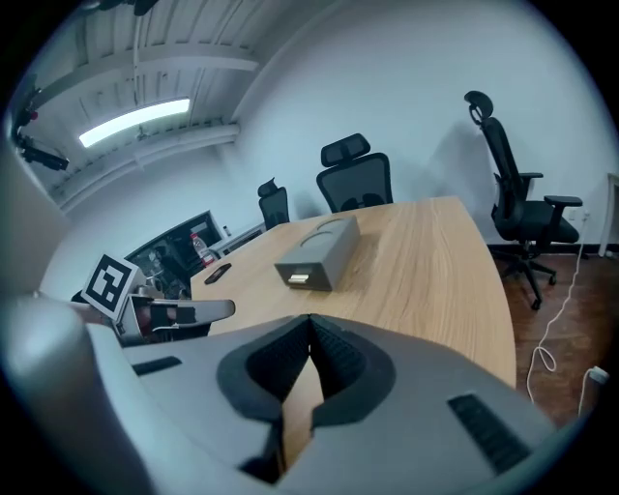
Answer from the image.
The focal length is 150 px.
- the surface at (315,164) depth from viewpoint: 158 centimetres
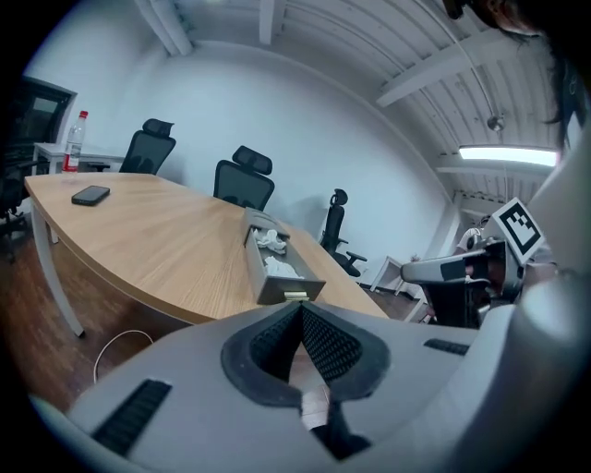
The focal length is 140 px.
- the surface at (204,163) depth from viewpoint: 133 centimetres
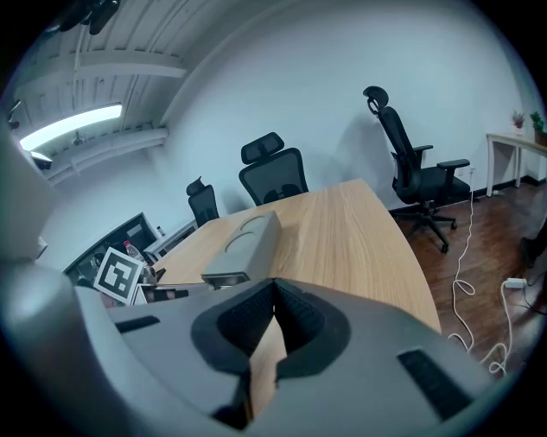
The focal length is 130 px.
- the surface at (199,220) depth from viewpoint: 164 centimetres
